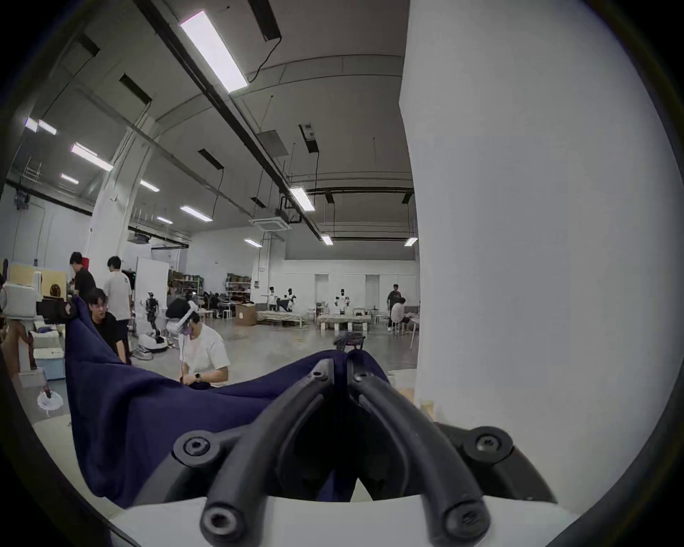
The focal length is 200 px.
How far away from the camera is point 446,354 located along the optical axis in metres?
0.775

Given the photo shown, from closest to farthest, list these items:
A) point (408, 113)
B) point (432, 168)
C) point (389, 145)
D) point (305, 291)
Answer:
point (432, 168), point (408, 113), point (389, 145), point (305, 291)

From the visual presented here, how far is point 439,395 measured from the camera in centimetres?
76.4

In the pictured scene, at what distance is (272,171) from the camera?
3561 mm

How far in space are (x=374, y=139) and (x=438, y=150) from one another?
4829mm

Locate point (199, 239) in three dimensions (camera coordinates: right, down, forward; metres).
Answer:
(-7.950, -1.890, 9.420)

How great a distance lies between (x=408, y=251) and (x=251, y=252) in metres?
7.420

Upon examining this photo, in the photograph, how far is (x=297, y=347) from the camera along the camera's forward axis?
15.799 ft

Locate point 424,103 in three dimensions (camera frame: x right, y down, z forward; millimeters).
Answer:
(488, -1004, 858)

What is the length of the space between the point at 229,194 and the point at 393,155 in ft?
21.333

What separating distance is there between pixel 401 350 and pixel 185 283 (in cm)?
1130.9

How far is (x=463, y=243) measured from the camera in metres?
0.677

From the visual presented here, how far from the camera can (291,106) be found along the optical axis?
11.275ft

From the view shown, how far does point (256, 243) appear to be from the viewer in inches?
339.93

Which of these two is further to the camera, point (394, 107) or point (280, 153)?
point (280, 153)

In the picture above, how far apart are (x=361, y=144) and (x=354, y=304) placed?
6084 mm

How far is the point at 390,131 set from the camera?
4.248 meters

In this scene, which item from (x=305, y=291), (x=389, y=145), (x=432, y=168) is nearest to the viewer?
(x=432, y=168)

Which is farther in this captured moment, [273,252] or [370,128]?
[273,252]

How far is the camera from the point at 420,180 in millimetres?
1146

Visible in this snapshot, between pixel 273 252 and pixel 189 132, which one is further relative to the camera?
pixel 273 252

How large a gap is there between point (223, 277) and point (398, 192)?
9060 millimetres

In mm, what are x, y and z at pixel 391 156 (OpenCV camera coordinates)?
(1461, -3451, 5273)
